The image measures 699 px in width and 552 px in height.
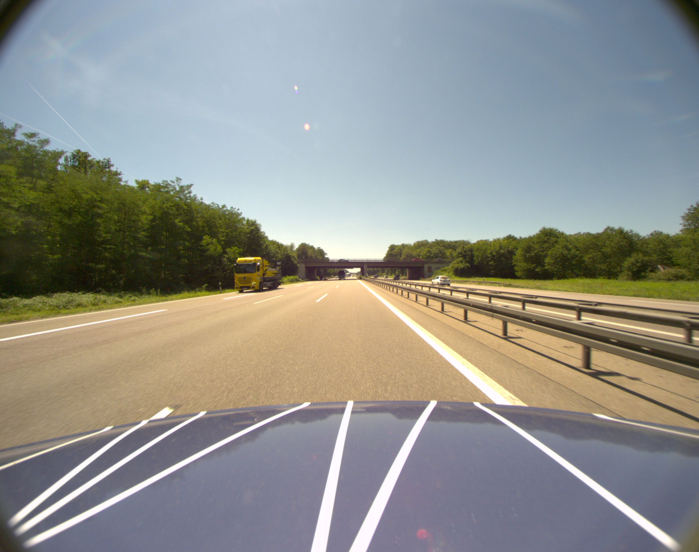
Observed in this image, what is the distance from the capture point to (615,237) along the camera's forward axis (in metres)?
51.7

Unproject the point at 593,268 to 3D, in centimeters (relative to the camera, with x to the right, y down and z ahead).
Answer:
(5545, -240, 5599)

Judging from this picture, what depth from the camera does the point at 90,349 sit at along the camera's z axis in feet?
20.3

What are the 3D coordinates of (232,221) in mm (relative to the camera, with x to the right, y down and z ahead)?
(-19159, -9198, 39552)

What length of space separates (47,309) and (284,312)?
14.6 metres

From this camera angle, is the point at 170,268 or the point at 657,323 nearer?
the point at 657,323

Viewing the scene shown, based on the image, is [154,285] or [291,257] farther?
[291,257]

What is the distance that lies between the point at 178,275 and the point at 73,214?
11989mm

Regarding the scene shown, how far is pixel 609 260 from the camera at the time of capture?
176 feet

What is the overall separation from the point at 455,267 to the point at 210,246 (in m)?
70.4

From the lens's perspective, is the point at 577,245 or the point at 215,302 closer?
the point at 215,302

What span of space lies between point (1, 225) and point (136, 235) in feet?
31.7

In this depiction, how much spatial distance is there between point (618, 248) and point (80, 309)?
3233 inches

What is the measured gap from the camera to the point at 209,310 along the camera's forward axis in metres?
13.0

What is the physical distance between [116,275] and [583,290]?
49.0 metres

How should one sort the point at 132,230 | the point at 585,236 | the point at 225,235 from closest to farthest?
the point at 132,230 < the point at 225,235 < the point at 585,236

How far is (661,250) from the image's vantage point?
46.8 meters

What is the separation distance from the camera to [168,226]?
2864 centimetres

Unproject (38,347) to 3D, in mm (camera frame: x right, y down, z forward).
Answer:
(-8303, 1826, 6517)

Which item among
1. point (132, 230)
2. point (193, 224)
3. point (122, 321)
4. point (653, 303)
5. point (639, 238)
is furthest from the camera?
point (639, 238)

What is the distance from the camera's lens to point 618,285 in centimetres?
3001

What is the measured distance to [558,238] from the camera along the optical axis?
56926mm

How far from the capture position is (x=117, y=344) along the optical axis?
6579 mm
